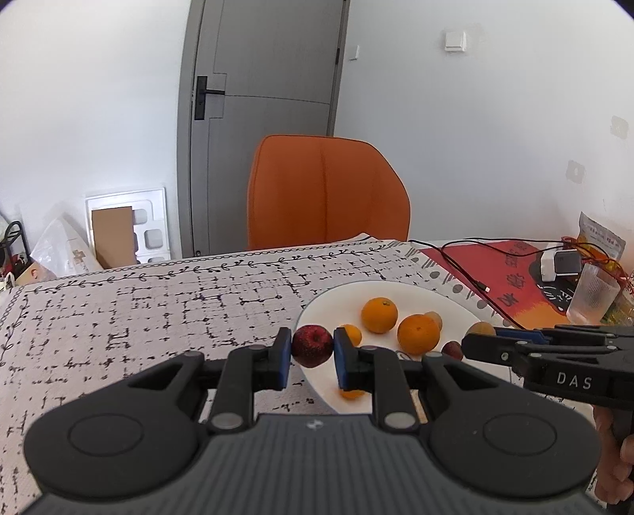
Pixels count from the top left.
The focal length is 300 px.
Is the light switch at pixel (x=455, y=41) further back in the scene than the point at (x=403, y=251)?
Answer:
yes
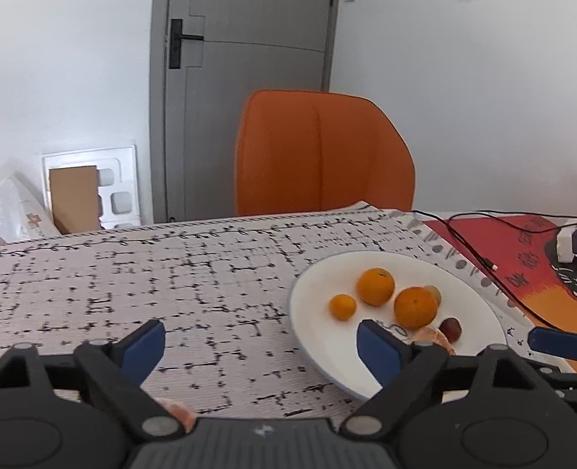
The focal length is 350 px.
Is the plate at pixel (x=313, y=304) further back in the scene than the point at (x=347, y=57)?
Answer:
no
